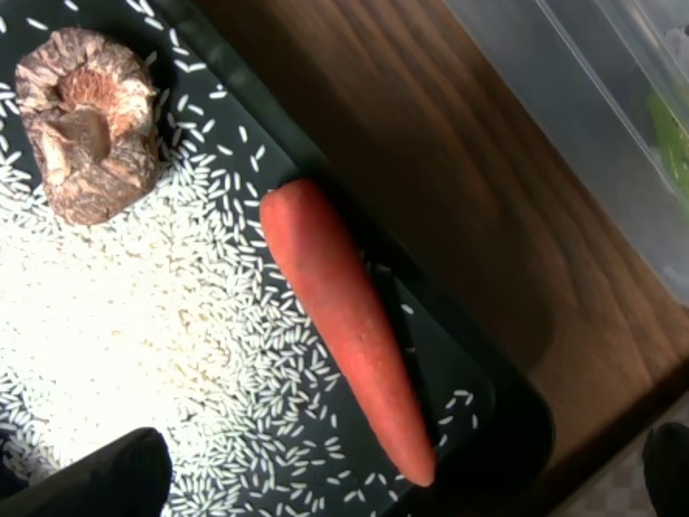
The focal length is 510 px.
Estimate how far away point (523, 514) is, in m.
0.25
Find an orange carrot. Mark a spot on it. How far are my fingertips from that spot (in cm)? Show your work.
Where the fingertips would meet: at (403, 452), depth ~ 9.5 cm
Orange carrot: at (309, 242), depth ~ 18.2 cm
Ahead = object depth - fingertip depth = 18.2 - 9.5 = 8.7 cm
Right of the fingertips ~ -3.5 cm
Down from the fingertips ~ -4.5 cm
Distance = sqrt(ahead**2 + right**2 + down**2) = sqrt(8.7**2 + (-3.5)**2 + (-4.5)**2) = 10.4 cm
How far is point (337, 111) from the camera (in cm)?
20.4
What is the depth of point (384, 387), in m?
0.20
